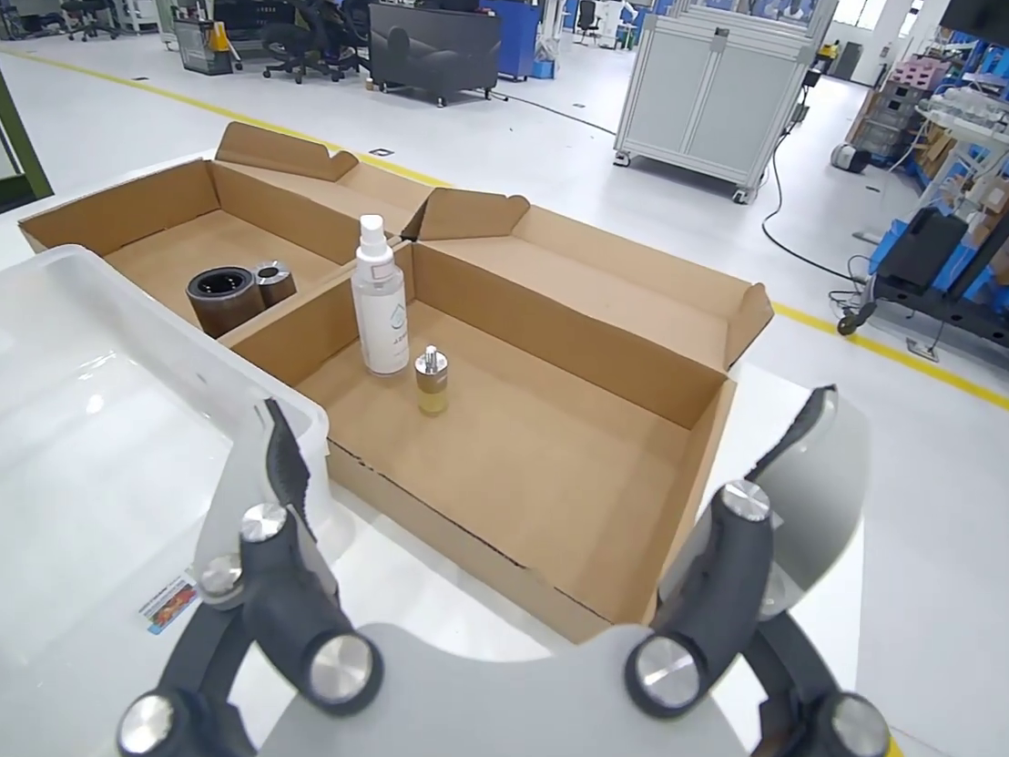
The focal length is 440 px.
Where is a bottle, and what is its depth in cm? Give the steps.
Position in the image: (379, 283)
Edge pixels: (353, 297), (403, 293)
Span in pixels = sqrt((403 - 353)^2 + (297 - 293)^2) = 50 px
Real span ≈ 3.8 cm
Depth = focal length * real span / span in pixels = 440 * 3.8 / 50 = 33.4 cm
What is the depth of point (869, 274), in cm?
193.6
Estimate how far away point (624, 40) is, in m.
5.321
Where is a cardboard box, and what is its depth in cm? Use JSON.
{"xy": [561, 477], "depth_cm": 33.7}
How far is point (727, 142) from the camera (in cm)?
229.8
